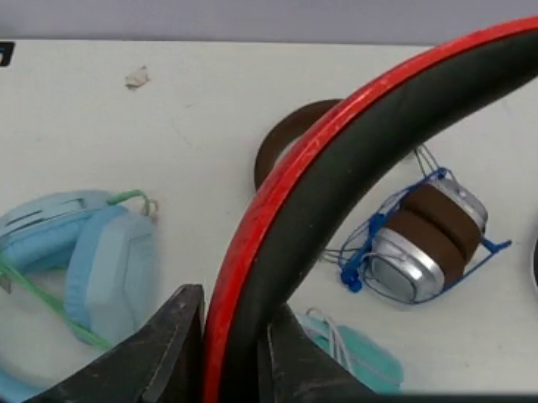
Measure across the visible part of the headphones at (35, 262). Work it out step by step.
Real span ≈ 12.6 cm
Opposite edges: (6, 215), (86, 342)
Span in the image = √((86 − 6)² + (342 − 215)²) = 150 px
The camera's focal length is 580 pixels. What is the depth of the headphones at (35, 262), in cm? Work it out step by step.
Distance from the camera = focal length × real span / span in the image = 580 × 12.6 / 150 = 48.7 cm
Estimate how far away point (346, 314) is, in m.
0.51
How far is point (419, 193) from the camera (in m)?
0.48
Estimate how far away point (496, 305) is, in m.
0.50
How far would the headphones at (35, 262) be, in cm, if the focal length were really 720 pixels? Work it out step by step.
Distance from the camera = focal length × real span / span in the image = 720 × 12.6 / 150 = 60.5 cm
